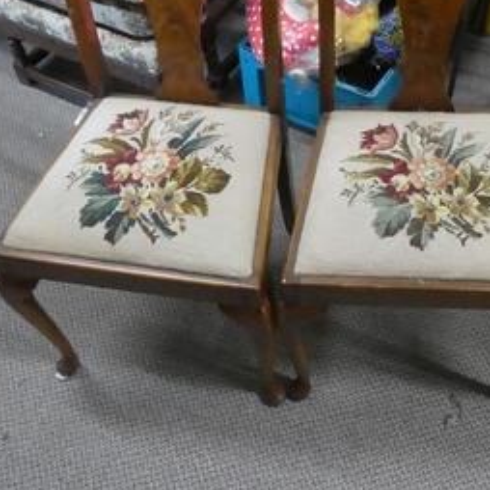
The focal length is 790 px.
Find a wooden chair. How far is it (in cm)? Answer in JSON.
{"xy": [423, 149], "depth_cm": 145.4}
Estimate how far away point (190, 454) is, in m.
1.578
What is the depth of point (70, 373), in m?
1.685
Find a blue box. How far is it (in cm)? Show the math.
Location: (309, 91)
Opposite edges: (242, 81), (388, 101)
Span in pixels = √((388 − 242)² + (101 − 81)²) = 147 px
Physical span ≈ 37.8 cm
Distance = focal length × physical span / span in pixels = 790 × 37.8 / 147 = 203.1 cm
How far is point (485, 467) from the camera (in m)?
1.542
